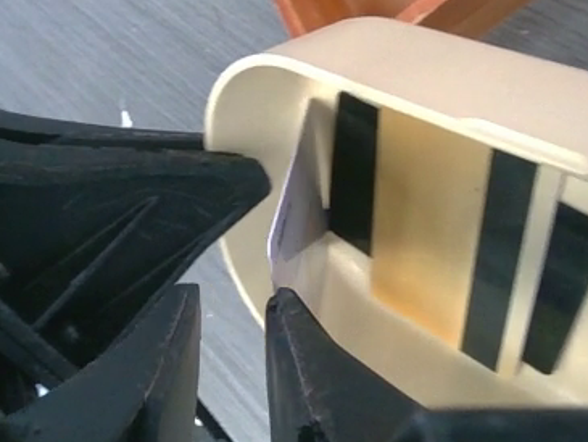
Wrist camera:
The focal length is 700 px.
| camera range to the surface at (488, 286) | 19.6 cm. |
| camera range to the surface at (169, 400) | 9.0 cm. |
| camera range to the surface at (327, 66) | 15.1 cm. |
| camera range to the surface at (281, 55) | 15.8 cm. |
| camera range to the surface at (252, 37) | 34.8 cm. |
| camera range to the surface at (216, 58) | 36.4 cm. |
